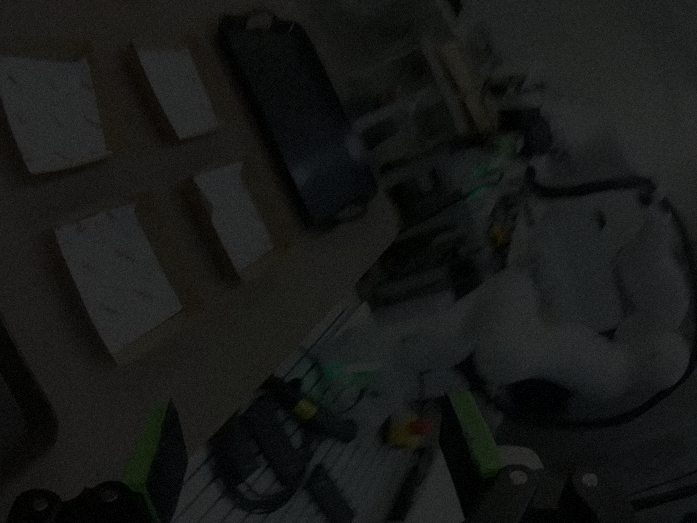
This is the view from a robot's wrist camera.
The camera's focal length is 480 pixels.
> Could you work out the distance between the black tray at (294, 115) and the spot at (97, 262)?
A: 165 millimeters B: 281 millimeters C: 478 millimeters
C: 478 millimeters
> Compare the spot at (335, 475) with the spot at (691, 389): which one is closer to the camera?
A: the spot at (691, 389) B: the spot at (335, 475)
B: the spot at (335, 475)
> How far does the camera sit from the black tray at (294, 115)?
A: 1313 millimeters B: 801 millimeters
B: 801 millimeters
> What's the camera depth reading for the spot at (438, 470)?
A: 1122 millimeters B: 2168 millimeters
A: 1122 millimeters
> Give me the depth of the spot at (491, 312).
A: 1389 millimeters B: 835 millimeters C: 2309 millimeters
B: 835 millimeters
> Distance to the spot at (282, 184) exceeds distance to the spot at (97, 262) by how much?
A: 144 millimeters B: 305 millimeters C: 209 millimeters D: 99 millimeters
B: 305 millimeters
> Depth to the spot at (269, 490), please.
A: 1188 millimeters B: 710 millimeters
B: 710 millimeters
